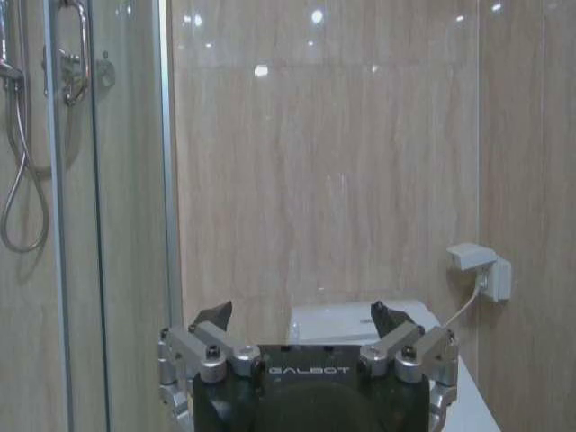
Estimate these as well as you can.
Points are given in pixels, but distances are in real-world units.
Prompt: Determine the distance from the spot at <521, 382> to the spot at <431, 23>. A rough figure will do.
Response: approximately 93 centimeters

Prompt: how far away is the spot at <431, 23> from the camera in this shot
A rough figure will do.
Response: approximately 103 centimeters

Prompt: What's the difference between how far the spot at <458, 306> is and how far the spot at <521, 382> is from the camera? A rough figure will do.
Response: approximately 18 centimeters

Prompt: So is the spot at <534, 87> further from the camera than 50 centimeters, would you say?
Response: yes

